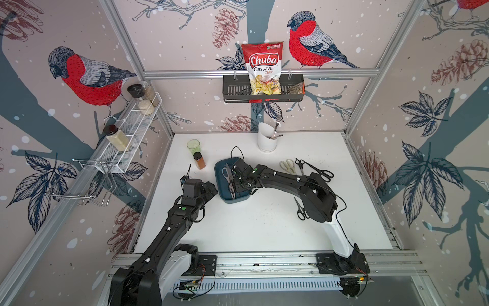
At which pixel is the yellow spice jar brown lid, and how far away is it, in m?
(119, 139), 0.678 m
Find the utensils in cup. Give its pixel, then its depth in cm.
(277, 118), 121.8 cm
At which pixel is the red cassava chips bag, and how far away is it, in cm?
(263, 67), 83.5 cm
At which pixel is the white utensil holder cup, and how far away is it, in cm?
(267, 142), 106.0 cm
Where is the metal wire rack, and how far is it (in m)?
(86, 180), 0.597 m
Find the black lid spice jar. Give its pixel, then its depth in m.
(137, 91), 0.788 m
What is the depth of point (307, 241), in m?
0.82
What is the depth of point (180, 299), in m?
0.68
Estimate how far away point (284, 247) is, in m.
0.80
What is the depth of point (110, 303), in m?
0.39
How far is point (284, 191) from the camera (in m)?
0.63
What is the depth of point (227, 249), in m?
0.80
